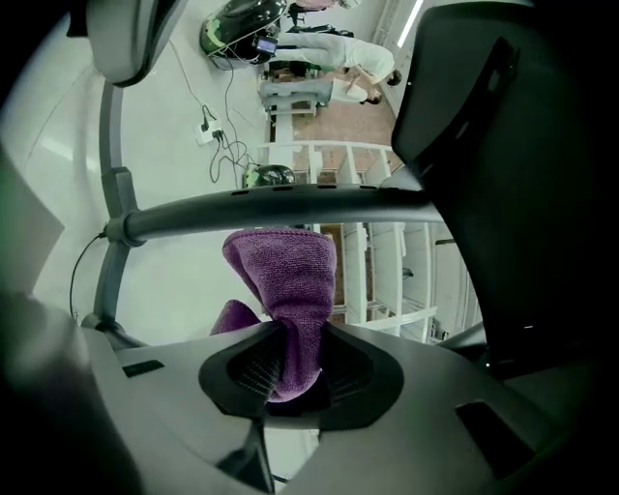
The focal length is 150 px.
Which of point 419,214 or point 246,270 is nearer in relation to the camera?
point 246,270

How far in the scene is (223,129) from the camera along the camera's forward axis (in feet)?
2.21

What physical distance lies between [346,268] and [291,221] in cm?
185.0

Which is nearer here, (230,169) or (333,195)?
(333,195)

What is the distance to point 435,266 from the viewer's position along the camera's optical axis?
6.362ft

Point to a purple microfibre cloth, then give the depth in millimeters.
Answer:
[285, 281], 93 millimeters

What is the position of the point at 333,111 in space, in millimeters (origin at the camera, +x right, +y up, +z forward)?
(504, 2559, 2150)

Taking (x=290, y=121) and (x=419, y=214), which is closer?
(x=419, y=214)

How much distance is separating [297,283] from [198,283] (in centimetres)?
64.3

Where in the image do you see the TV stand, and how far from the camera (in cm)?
[280,205], 15.2 cm

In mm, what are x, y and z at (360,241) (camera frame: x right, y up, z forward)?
(525, 56, 1376)

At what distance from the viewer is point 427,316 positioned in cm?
135.5

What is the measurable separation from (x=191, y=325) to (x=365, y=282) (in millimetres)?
1382

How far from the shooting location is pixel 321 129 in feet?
7.00

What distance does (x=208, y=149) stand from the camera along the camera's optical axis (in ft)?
1.86

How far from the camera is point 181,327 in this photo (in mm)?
387

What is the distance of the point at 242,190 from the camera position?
15.5 centimetres

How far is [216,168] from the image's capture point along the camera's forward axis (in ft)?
2.17

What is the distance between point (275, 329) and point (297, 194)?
0.13 m
